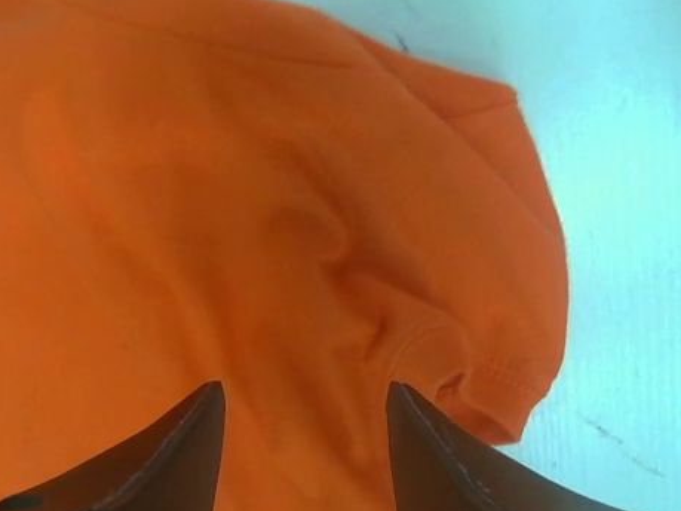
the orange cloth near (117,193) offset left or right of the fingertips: Left 76 mm.
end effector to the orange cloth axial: 106 mm.
